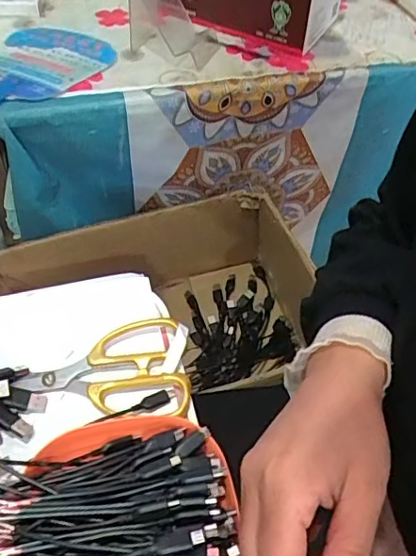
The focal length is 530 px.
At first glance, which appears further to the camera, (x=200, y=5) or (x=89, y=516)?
(x=200, y=5)

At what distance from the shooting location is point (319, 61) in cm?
68.9

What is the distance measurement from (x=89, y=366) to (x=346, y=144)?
0.53m

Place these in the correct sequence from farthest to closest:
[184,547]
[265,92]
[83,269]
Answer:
[83,269], [265,92], [184,547]

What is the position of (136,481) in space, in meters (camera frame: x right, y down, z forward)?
(-0.045, 0.127, 0.341)

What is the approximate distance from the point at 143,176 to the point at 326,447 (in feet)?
1.73

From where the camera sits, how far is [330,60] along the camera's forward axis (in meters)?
0.69

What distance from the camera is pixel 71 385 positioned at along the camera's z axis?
0.42m

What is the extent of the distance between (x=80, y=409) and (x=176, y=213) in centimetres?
40.4

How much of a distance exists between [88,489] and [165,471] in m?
0.05

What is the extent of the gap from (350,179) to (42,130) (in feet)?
1.56

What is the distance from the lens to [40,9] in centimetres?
73.4

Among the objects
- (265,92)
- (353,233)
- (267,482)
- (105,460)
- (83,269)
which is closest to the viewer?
(267,482)

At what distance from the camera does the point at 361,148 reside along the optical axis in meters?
0.78

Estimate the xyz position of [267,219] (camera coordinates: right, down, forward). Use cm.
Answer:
(8.8, -8.7, 78.3)

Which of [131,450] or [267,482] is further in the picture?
[131,450]

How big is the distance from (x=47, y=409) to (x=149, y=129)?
1.210 ft

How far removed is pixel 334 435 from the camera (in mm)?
283

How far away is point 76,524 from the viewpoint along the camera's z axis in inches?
12.56

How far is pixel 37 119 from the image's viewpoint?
601 mm

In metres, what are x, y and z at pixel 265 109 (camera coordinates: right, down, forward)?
(0.076, -0.219, 0.684)

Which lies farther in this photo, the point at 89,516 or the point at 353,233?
the point at 353,233

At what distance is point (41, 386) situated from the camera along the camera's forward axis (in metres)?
0.41
